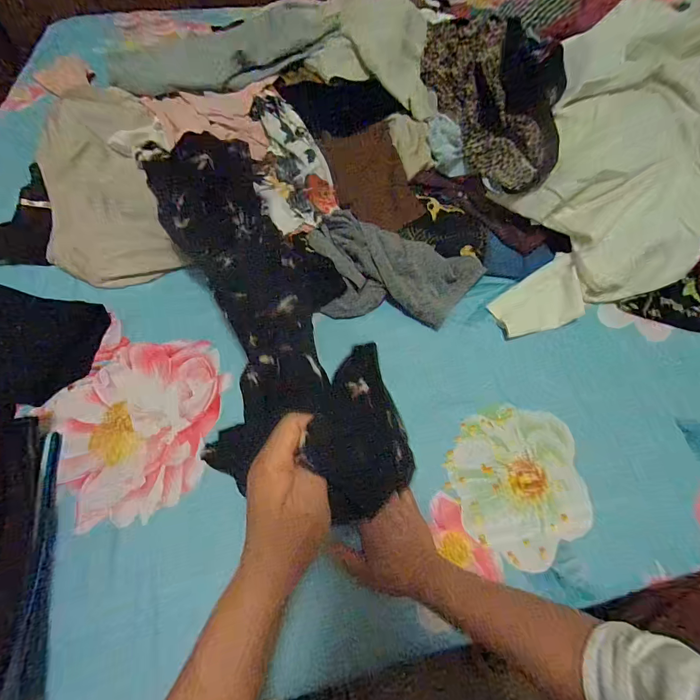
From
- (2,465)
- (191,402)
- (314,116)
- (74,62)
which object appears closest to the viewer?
(2,465)

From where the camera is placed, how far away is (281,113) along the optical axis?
0.68m

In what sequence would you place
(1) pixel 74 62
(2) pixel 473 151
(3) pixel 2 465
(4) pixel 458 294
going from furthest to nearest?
(1) pixel 74 62, (2) pixel 473 151, (4) pixel 458 294, (3) pixel 2 465

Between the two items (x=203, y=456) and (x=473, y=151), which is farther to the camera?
(x=473, y=151)

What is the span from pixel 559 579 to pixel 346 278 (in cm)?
46.6

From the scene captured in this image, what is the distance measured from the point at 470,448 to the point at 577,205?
414 millimetres

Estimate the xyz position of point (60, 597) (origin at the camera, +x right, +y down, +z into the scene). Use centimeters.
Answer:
(-29.6, 25.3, 38.6)

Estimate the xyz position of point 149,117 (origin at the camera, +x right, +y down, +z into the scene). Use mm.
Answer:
(-393, -456, 742)

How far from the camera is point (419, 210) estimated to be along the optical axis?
0.66 metres

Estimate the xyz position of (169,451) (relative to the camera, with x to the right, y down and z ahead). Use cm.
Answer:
(-22.7, 12.8, 47.5)

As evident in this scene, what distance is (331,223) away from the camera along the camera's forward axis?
0.61 metres

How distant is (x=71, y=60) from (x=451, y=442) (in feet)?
4.06

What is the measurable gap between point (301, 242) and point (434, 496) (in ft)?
1.35

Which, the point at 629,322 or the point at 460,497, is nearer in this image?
the point at 460,497

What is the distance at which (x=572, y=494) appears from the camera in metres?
0.46

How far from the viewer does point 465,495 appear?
1.519ft

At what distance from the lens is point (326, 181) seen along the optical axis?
68.1 centimetres

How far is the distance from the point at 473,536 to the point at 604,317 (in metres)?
0.41

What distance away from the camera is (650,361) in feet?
1.87

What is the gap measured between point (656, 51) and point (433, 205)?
1.423 feet

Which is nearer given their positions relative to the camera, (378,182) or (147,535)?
(147,535)

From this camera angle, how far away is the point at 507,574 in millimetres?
424

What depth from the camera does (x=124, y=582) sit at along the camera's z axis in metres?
0.40
